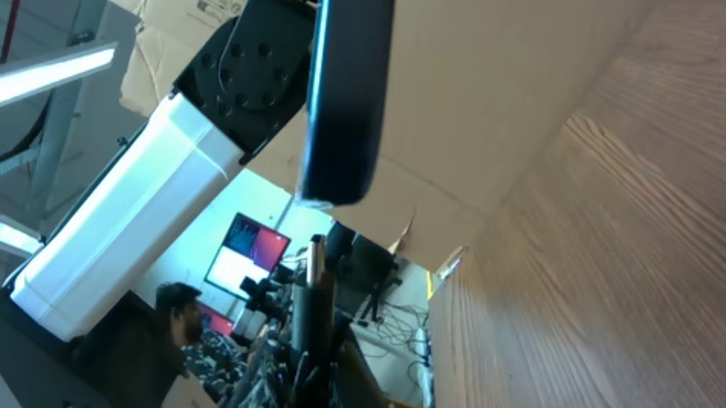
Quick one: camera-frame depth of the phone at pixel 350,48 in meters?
Approximately 0.055 meters.
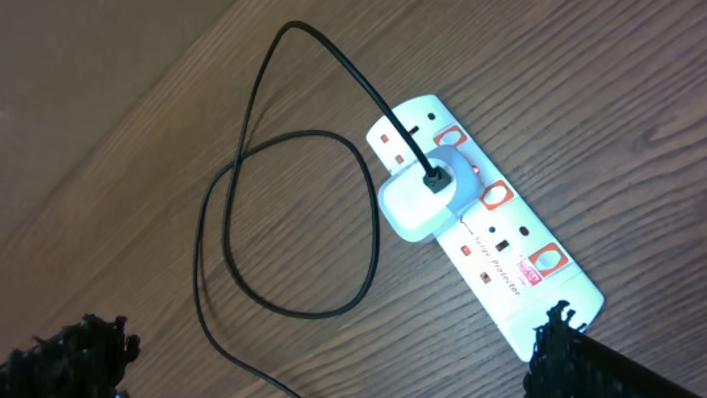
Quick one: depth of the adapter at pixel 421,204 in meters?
Approximately 0.292 meters.
